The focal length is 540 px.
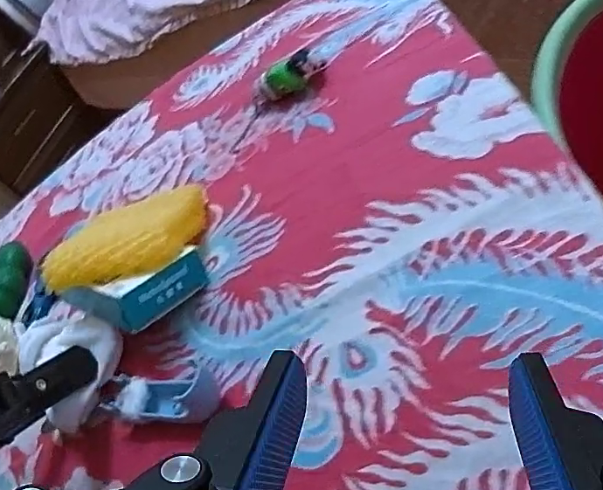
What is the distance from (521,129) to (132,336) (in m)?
0.216

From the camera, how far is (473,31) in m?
0.637

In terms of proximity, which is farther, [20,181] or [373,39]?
[20,181]

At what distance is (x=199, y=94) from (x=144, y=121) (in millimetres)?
67

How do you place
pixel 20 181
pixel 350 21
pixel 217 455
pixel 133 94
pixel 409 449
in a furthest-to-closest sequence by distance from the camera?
pixel 20 181 > pixel 133 94 > pixel 350 21 > pixel 409 449 > pixel 217 455

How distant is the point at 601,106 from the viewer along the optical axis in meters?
0.274

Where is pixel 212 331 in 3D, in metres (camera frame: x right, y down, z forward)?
(-0.041, 0.039, 0.244)

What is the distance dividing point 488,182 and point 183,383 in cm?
15.2

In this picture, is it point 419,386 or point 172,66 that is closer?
point 419,386

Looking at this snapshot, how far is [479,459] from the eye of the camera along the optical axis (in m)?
0.145

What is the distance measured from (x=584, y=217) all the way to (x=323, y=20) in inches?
10.46

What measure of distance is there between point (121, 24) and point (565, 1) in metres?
1.080

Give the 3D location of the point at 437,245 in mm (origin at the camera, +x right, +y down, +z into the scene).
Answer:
(51, 0, 198)

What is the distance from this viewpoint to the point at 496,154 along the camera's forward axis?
20.6cm

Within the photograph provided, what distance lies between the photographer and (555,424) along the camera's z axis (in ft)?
0.276

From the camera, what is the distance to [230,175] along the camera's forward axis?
12.20 inches

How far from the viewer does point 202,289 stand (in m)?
0.264

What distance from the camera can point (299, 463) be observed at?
180 mm

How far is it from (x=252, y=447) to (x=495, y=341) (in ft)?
0.336

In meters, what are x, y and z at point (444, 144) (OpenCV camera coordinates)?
(0.062, -0.044, 0.227)

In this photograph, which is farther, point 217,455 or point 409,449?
point 409,449

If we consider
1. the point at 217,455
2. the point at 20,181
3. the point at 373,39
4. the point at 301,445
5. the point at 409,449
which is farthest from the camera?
the point at 20,181

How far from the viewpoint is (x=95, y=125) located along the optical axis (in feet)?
5.680
